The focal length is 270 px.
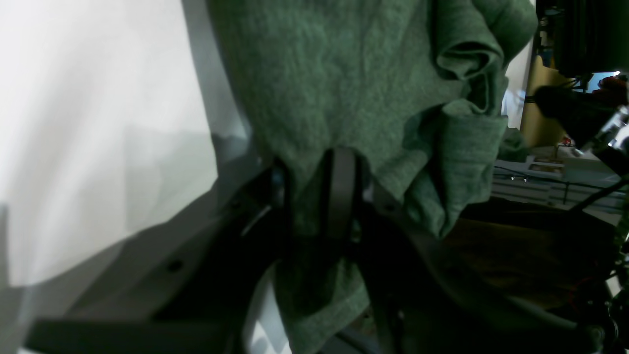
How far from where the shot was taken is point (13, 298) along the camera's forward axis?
6.4 cm

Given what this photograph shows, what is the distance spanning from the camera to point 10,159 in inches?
2.32

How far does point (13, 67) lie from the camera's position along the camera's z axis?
0.056 metres
